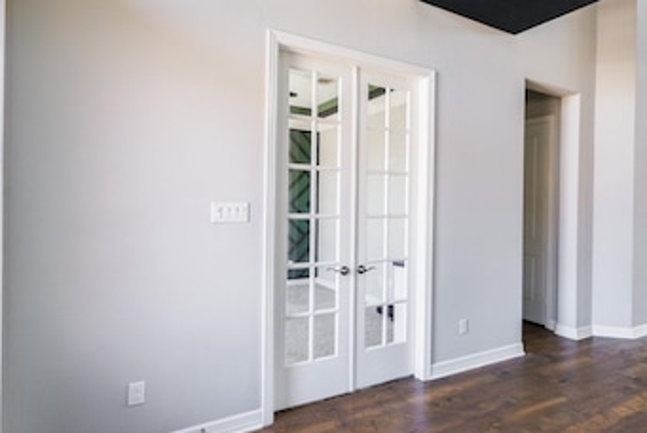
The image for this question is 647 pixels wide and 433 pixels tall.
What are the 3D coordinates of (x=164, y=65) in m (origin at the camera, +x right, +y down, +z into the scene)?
(-0.79, -0.78, 2.37)

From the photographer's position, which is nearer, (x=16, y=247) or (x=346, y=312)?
(x=16, y=247)

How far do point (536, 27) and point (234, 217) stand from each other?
306 cm

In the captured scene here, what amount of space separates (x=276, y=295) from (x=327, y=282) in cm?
40

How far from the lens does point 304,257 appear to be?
9.52ft

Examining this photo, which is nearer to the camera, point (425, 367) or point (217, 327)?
point (217, 327)

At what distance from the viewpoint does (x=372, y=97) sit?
122 inches

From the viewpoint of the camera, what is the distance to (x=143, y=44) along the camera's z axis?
2324 mm

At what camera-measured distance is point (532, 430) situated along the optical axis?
8.18 ft

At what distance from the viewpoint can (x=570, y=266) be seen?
4152 millimetres

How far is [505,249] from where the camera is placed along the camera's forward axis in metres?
3.56

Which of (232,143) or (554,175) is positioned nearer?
(232,143)

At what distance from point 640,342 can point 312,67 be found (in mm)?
4016

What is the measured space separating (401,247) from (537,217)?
2195mm

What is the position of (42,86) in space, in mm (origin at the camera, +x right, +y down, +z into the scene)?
(-1246, -594, 2157)

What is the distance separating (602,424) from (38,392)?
3.06 metres

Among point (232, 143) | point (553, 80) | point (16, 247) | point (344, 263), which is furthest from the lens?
point (553, 80)

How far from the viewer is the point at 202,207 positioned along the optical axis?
247 centimetres

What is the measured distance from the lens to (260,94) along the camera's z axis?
257cm

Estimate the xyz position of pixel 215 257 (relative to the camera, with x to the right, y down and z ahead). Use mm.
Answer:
(-567, 222, 2509)

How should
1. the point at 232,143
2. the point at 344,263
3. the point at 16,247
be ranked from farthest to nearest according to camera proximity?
the point at 344,263 > the point at 232,143 > the point at 16,247

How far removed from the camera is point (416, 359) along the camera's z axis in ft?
10.7

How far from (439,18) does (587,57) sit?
1.99m
